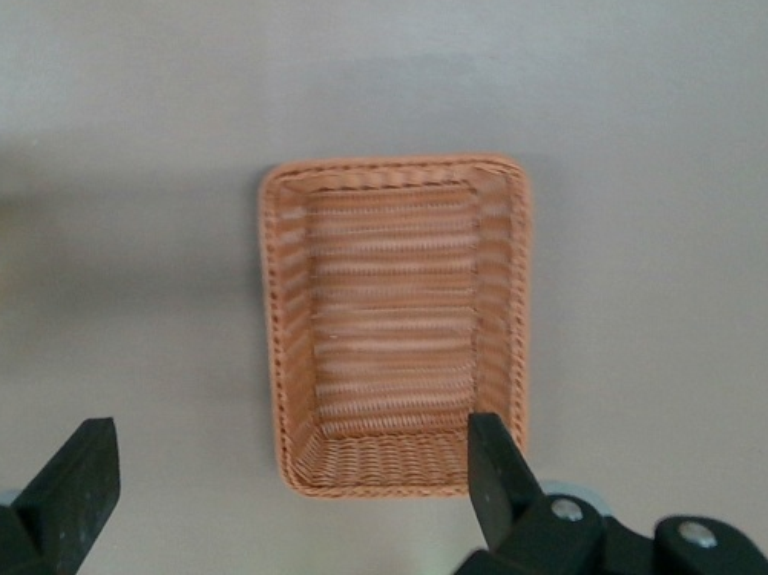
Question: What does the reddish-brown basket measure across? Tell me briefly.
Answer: The physical width of the reddish-brown basket comes out to 241 millimeters.

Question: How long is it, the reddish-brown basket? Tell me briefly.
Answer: The span of the reddish-brown basket along its longest direction is 339 millimeters.

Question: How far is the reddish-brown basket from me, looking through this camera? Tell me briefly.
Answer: The reddish-brown basket is at a depth of 605 millimeters.

